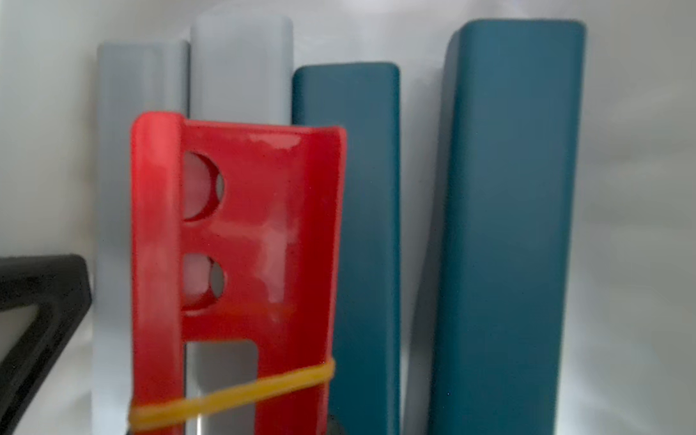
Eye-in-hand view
(1) Order the spot at (361, 96) and the spot at (413, 405) by distance to the camera: which is closest?
(A) the spot at (361, 96)
(B) the spot at (413, 405)
Solution: (A)
(2) the depth at the spot at (496, 417)?
(A) 121 millimetres
(B) 58 millimetres
Solution: (A)
(3) How far away from the viewer does the spot at (98, 281) sit?
(A) 108 millimetres
(B) 58 millimetres
Solution: (A)
(4) The spot at (379, 260) is how far from the camera?
(A) 116 millimetres
(B) 236 millimetres
(C) 165 millimetres
Solution: (A)
(5) dist the spot at (413, 405) to the spot at (98, 281)?
(A) 96 millimetres
(B) 11 millimetres
(C) 23 millimetres
(D) 47 millimetres
Solution: (A)
(6) Checking: how far is the spot at (538, 404) from my camera right now?
(A) 68 millimetres
(B) 122 millimetres
Solution: (B)
(7) What is the distance between the spot at (361, 96) and the spot at (496, 417), measured point to point?
(A) 50 millimetres
(B) 80 millimetres
Solution: (B)
(8) please estimate depth for the spot at (434, 397)
(A) 235 millimetres
(B) 123 millimetres
(C) 855 millimetres
(D) 448 millimetres
Solution: (B)
